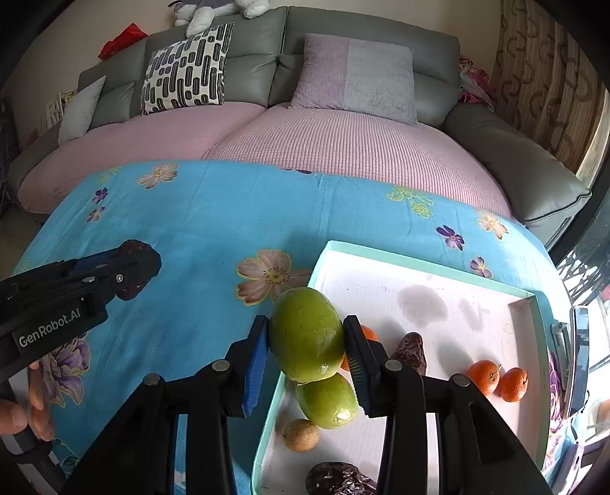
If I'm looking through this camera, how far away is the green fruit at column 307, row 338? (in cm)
9.8 cm
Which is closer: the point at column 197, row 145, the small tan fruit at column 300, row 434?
the small tan fruit at column 300, row 434
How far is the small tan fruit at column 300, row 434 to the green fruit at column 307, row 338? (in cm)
8.3 cm
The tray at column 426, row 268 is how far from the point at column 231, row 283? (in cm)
19.8 cm
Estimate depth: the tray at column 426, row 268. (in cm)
21.5 cm
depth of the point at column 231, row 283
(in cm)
22.3 cm
